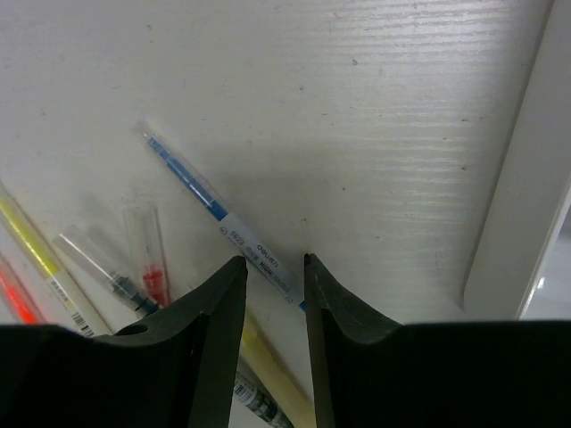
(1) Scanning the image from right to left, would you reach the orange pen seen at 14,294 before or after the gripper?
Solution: after
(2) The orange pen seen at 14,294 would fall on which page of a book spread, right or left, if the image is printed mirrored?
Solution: right
